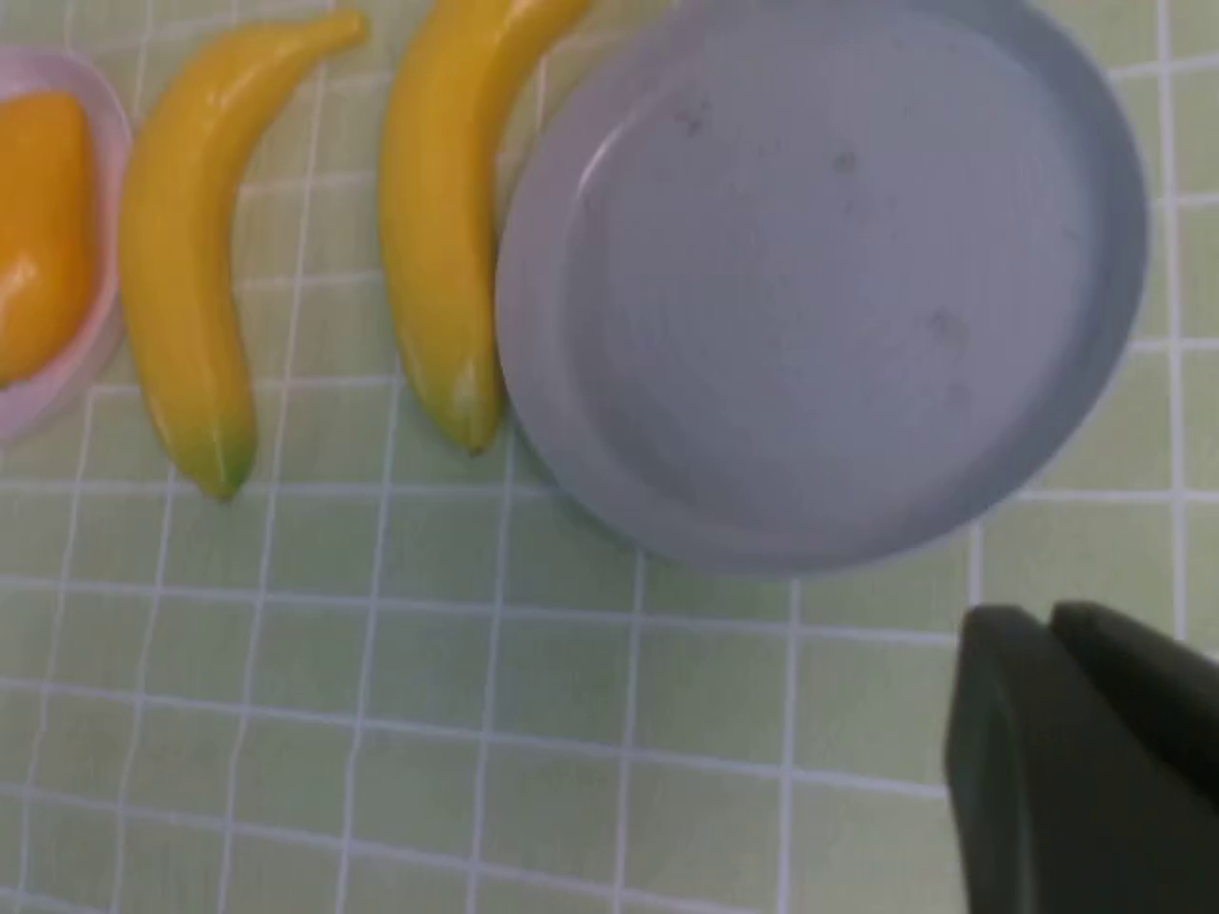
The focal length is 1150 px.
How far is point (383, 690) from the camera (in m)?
0.389
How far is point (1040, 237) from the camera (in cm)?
32.7
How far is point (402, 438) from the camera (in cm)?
40.6
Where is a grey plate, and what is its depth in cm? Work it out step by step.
Position in the image: (819, 288)
Opposite edges: (498, 287), (1143, 287)
Apparent size = 1143 - 498 = 645 px
True size ≈ 19.1 cm
Depth = focal length × true size / apparent size = 1150 × 19.1 / 645 = 34.1 cm
